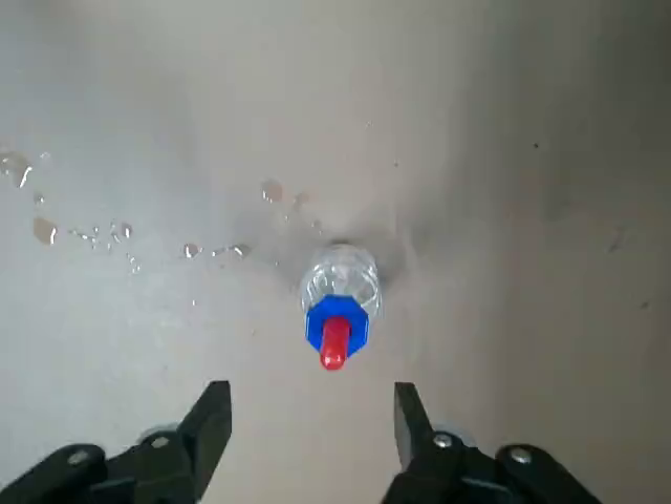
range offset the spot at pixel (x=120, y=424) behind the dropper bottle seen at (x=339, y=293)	13 centimetres
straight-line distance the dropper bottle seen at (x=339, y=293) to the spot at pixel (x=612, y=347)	25 centimetres
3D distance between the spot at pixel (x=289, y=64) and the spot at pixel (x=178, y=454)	27 centimetres
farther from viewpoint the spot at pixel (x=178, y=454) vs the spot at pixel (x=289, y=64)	the spot at pixel (x=289, y=64)
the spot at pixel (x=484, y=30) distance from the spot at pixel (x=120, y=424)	45 centimetres
